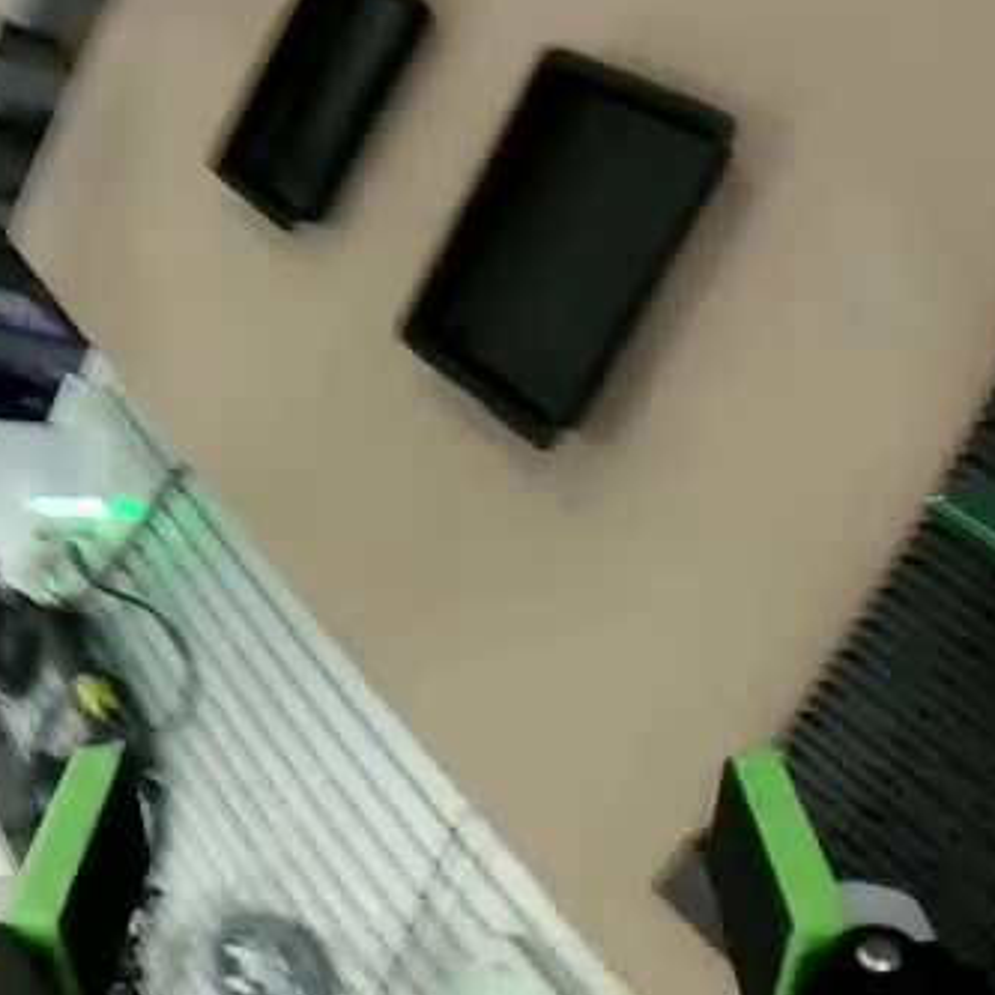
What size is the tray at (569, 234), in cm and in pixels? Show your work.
True size ~ 18.9 cm
Opposite edges: (480, 399), (650, 83)
Size in the image = sqrt((650 - 480)**2 + (399 - 83)**2) = 359 px
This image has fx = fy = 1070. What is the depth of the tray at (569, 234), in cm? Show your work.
Depth = focal length * true size / size in the image = 1070 * 18.9 / 359 = 56.3 cm
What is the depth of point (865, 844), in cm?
39.9
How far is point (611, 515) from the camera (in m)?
0.54
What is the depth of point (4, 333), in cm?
222.0
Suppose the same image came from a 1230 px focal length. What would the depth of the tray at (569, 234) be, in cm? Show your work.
Depth = focal length * true size / size in the image = 1230 * 18.9 / 359 = 64.8 cm
